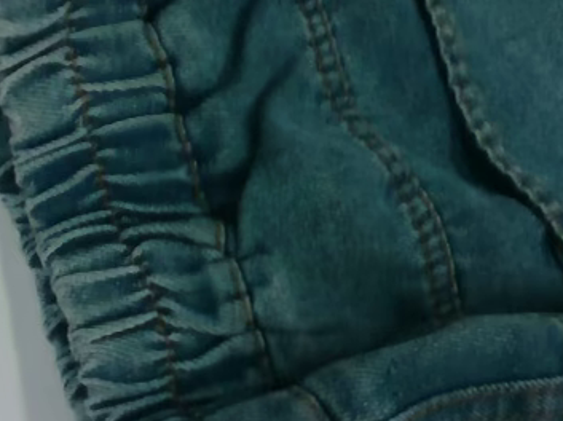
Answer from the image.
Operator: Where in the image can you see the ruffled waist?
Robot: <131, 255>
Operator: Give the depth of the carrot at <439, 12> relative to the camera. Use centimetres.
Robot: I can't spot any carrot.
Operator: Estimate depth: the spot at pixel <0, 417>. Use centimetres.
Robot: The spot at pixel <0, 417> sits about 20 cm away.
